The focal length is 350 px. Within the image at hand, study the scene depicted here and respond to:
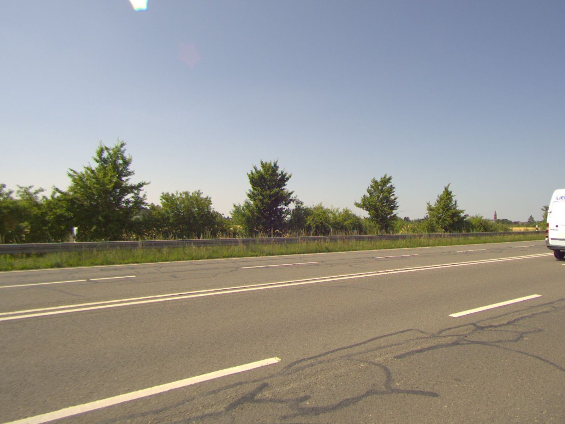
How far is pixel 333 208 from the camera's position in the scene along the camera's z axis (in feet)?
86.8

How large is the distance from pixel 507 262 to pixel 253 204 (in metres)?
14.9

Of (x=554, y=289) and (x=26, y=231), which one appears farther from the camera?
(x=26, y=231)

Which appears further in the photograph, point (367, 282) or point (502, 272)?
point (502, 272)

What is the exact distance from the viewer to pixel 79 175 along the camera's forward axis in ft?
56.8

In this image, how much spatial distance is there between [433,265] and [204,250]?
8.95 metres

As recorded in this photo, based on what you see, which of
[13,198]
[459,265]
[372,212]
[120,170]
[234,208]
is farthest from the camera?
[372,212]

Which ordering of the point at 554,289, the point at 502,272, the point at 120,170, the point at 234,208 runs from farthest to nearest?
the point at 234,208, the point at 120,170, the point at 502,272, the point at 554,289

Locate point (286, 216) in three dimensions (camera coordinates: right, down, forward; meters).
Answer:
(0.28, 0.32, 23.76)

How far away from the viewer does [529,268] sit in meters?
9.86

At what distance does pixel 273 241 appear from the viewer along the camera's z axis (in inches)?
668

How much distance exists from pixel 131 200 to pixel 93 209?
1894 mm

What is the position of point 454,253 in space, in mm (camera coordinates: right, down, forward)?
(7180, 1684, 14192)

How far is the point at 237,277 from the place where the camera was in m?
8.40

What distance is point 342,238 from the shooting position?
19.1 m

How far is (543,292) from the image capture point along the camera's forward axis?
6732 mm

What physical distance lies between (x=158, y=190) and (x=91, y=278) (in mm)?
11868

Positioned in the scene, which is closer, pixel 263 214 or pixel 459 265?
pixel 459 265

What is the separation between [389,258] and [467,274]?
3778mm

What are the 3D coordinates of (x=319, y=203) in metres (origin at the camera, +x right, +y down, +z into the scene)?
(2.46, -0.56, 22.90)

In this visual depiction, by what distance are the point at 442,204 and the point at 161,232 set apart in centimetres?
2678

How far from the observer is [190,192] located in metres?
20.6

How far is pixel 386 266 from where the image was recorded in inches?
393
